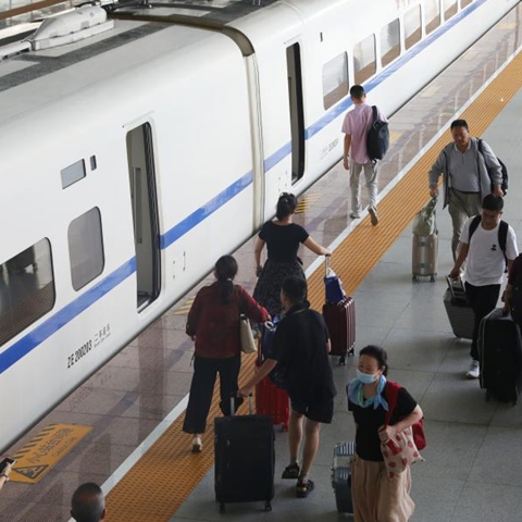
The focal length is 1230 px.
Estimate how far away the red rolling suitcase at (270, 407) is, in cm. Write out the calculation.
Edge pixels: (269, 376), (286, 431)
True size ≈ 41.9 cm
Apparent size = sqrt((286 - 269)^2 + (431 - 376)^2) = 58 px
Distance = focal length * true size / apparent size = 1230 * 41.9 / 58 = 888.6 cm
